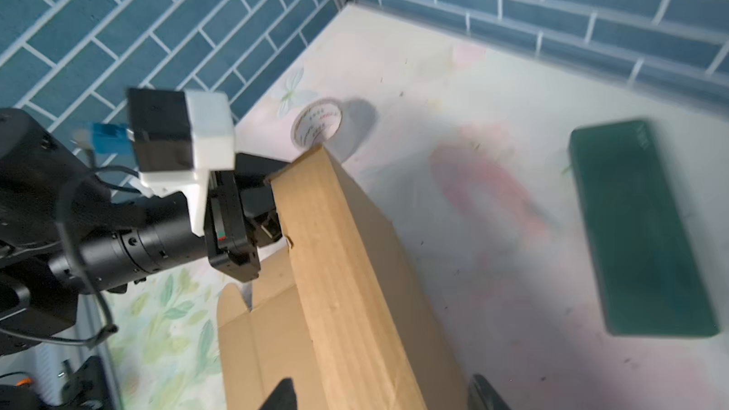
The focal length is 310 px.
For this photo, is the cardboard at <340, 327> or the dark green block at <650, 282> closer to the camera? cardboard
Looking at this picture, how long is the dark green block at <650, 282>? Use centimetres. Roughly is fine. 19
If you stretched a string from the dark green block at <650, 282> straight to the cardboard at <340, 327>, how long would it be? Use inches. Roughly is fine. 10
